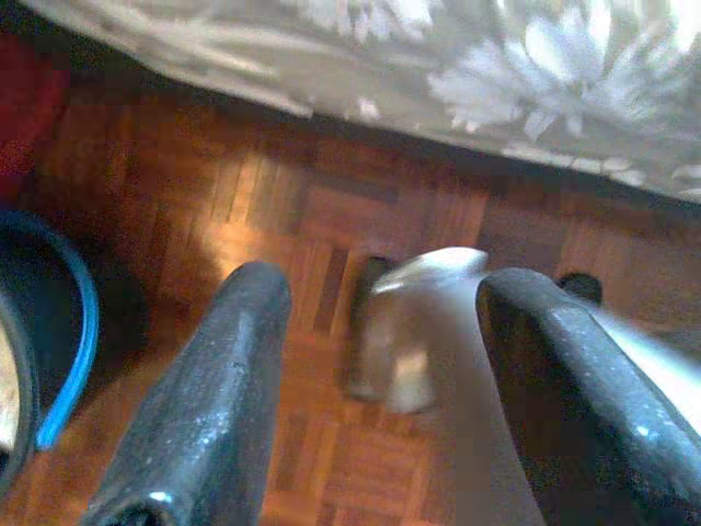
<question>Farther one, the wooden floor at <330, 219> or the surface at <55, 258>?</question>
<answer>The wooden floor at <330, 219>, I'd say.</answer>
<question>Say the depth of the surface at <502, 45>.</question>
<answer>I'd estimate 26 cm.</answer>
<question>Determine whether the surface at <354, 297> or the surface at <651, 52> is closer to the camera.</question>
<answer>Closer: the surface at <651, 52></answer>
<question>Could you work out the distance between the wooden floor at <330, 219> and the surface at <172, 243>?</question>
<answer>Straight line: 24 cm.</answer>
<question>Depth to the surface at <90, 130>, please.</question>
<answer>Somewhere near 63 cm.</answer>
<question>Please determine how far apart the surface at <502, 45> and the surface at <651, 52> are.</question>
<answer>~8 cm</answer>
